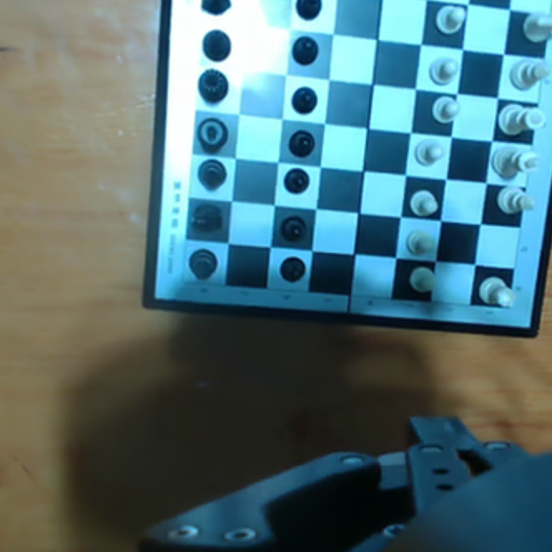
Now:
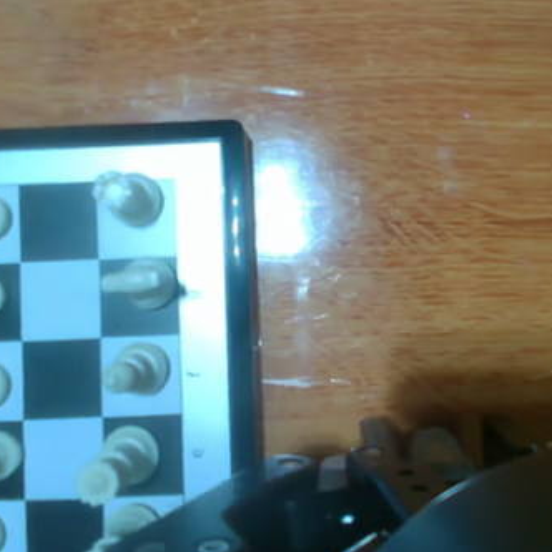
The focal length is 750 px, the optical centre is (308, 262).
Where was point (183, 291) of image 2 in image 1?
[551, 36]
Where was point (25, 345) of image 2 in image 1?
[464, 52]
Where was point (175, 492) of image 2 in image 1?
[528, 143]
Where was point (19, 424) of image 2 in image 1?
[454, 96]
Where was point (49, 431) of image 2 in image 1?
[469, 101]
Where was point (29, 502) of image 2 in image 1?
[453, 138]
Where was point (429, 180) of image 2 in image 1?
out of view
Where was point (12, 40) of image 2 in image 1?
out of view
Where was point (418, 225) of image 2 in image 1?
out of view
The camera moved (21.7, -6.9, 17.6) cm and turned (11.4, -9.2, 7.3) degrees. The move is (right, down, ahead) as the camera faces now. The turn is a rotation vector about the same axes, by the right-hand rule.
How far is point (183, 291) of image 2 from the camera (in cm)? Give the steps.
Same point in image 1: (551, 36)
Lens distortion: small
With the camera's turn undone = (551, 36) rotated by (-11.4, 9.2, -7.3) degrees = (655, 145)
Shift in x = 655 - 183 = 472 px
Pixels from centre = 655 - 308 = 347 px
Depth = (focal length * move right - pixels from centre * move ahead) / shift = (750 * 21.7 - 347 * 17.6) / 472 = (16275 - 6107.2) / 472 = 10167.8 / 472 = 21.5 cm
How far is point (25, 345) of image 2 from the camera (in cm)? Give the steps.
Same point in image 1: (464, 52)
Lens distortion: small
With the camera's turn undone = (464, 52) rotated by (-11.4, 9.2, -7.3) degrees = (567, 175)
Shift in x = 567 - 25 = 542 px
Pixels from centre = 567 - 308 = 259 px
Depth = (focal length * move right - pixels from centre * move ahead) / shift = (750 * 21.7 - 259 * 17.6) / 542 = (16275 - 4558.4) / 542 = 11716.6 / 542 = 21.6 cm
